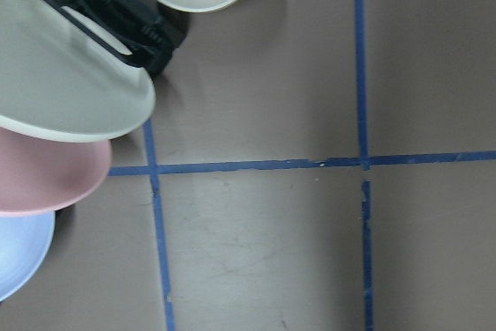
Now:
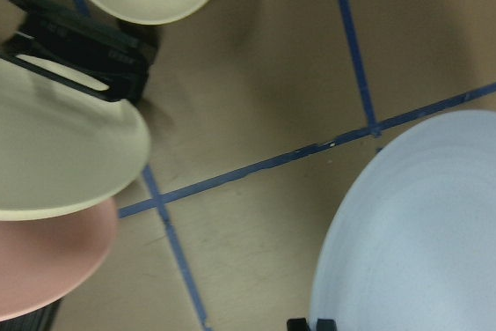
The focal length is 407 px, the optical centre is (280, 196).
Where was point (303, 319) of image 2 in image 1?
on the gripper
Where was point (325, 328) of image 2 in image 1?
on the gripper
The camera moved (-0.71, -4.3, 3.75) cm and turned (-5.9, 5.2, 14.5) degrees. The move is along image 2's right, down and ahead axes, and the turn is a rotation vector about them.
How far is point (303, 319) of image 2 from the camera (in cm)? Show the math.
In image 1: it moves with the camera, so can't triangulate
Depth by eye ≈ 15.6 cm
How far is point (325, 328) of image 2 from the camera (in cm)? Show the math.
In image 1: it moves with the camera, so can't triangulate
Depth by eye ≈ 14.7 cm
